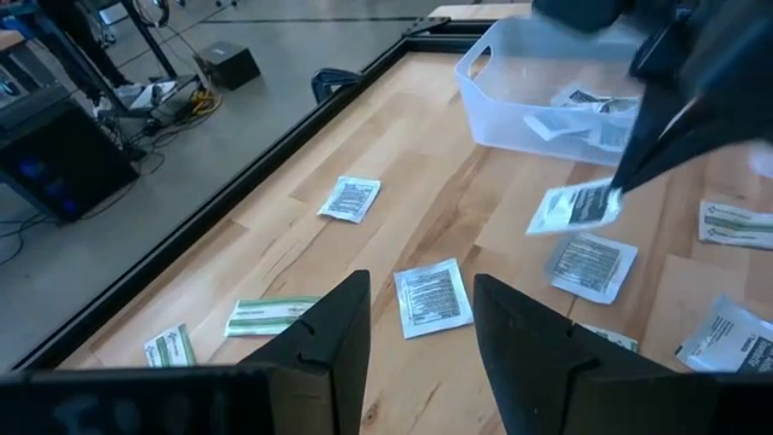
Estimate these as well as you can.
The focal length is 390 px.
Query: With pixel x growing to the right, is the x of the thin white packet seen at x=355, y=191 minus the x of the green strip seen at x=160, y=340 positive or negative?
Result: Positive.
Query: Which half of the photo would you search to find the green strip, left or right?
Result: Left.
